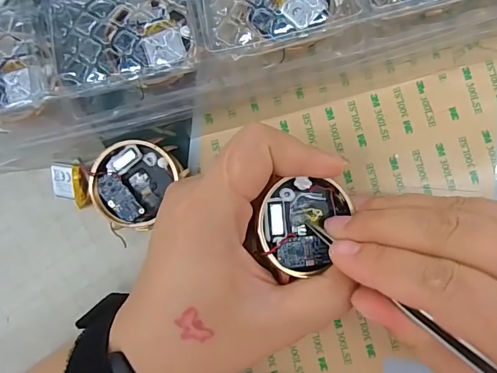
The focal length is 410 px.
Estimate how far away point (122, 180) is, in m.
0.204
